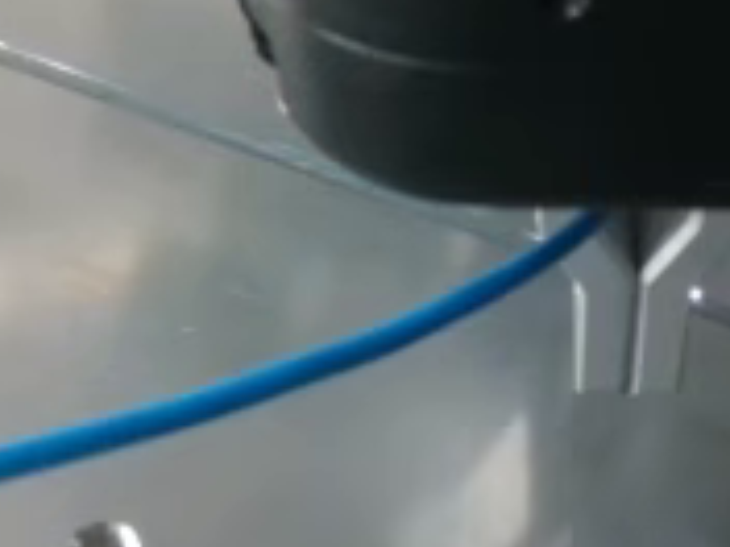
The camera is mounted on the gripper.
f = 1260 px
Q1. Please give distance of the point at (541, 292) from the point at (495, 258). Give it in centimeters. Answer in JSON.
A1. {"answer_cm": 0.9}

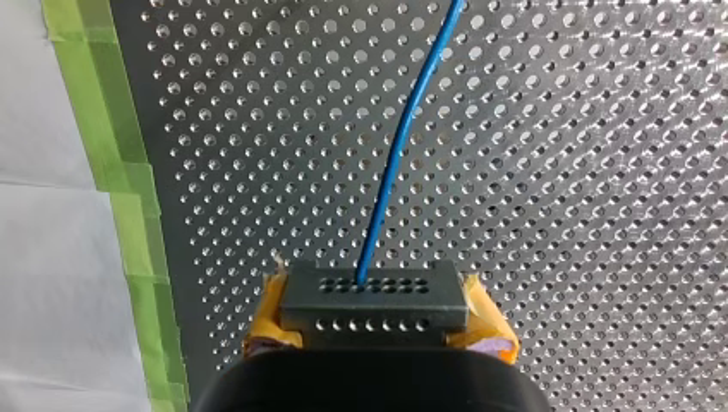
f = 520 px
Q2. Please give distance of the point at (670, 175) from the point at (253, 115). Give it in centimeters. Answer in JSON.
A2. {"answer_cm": 31.5}

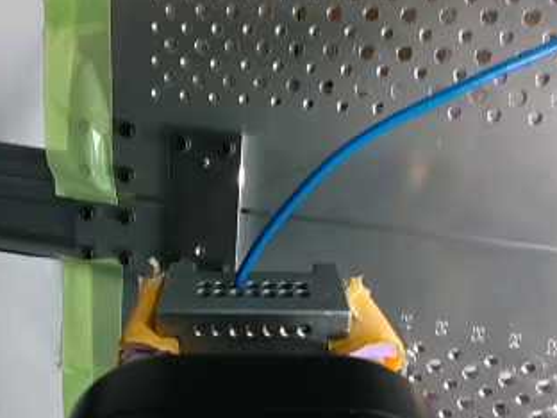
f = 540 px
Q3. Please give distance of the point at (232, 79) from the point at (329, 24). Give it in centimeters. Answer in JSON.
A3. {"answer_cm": 6.4}

